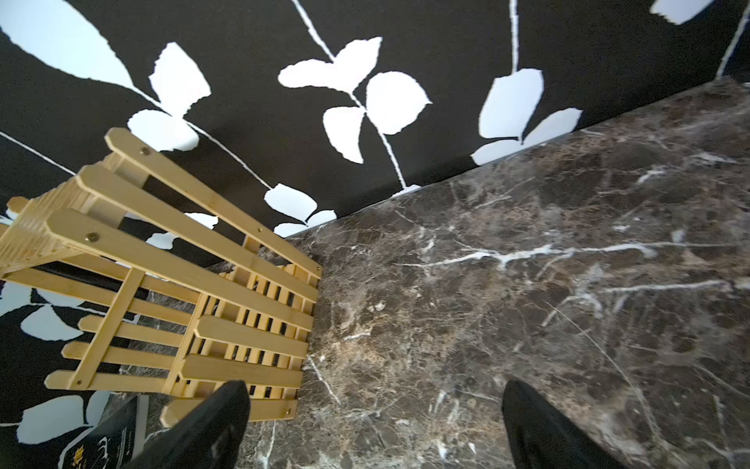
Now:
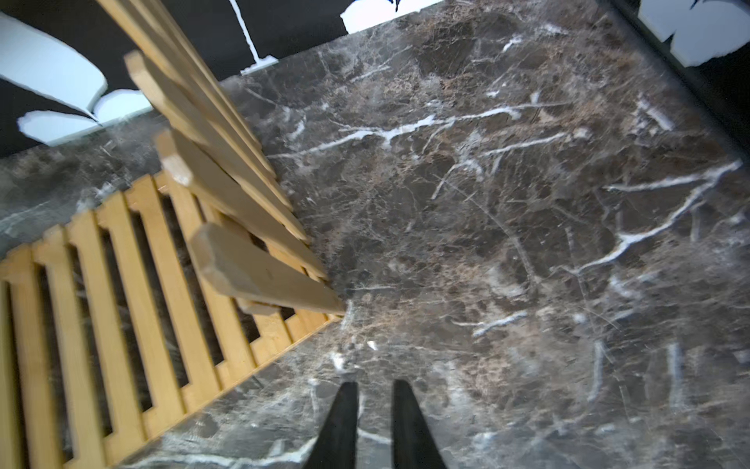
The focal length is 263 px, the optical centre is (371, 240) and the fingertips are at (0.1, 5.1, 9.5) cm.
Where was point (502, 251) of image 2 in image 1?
[620, 399]
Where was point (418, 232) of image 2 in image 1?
[526, 355]
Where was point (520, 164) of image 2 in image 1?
[651, 308]
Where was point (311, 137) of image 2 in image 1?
[438, 253]
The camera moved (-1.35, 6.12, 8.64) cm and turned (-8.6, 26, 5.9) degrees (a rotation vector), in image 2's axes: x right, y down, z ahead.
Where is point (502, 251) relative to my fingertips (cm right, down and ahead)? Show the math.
Same point in image 1: (620, 399)
Lens distortion: small, but non-square pixels can throw off triangulation
Estimated depth ≈ 23.1 cm
Right of the camera ≈ 11.5 cm
Down from the camera ≈ 0.8 cm
From the fingertips = (right, down, depth) − fingertips = (11.5, 0.8, 23.1) − (0.1, 5.1, 9.5) = (11.4, -4.3, 13.6) cm
Between the fingers? no
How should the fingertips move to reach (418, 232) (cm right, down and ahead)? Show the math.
Same point in image 1: (526, 355)
Lens distortion: small, but non-square pixels can throw off triangulation
Estimated depth ≈ 24.2 cm
Right of the camera = (x − centre x) × depth ÷ focal length = (418 − 371) × 24.2 ÷ 263 = 4.3 cm
Down from the camera = (y − centre y) × depth ÷ focal length = (232 − 240) × 24.2 ÷ 263 = -0.7 cm
From the fingertips = (right, down, depth) − fingertips = (4.3, -0.7, 24.2) − (0.1, 5.1, 9.5) = (4.2, -5.8, 14.7) cm
Between the fingers? no
